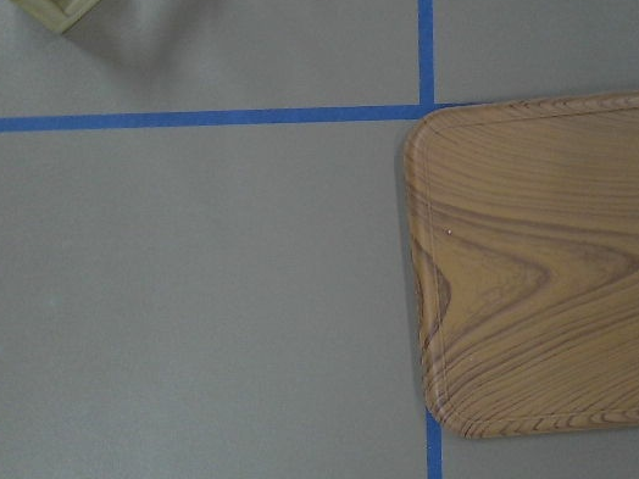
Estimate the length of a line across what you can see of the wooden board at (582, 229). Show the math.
Real span ≈ 21.5 cm
Edges: (572, 97), (599, 426)
Apparent span = √((599 − 572)² + (426 − 97)²) = 330 px
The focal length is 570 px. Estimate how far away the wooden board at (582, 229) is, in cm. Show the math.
Depth = focal length × real span / apparent span = 570 × 21.5 / 330 = 37.1 cm
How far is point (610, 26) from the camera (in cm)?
38.1
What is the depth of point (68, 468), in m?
0.396
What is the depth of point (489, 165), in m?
0.373
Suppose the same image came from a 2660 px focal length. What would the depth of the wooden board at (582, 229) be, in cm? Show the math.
Depth = focal length × real span / apparent span = 2660 × 21.5 / 330 = 173.3 cm
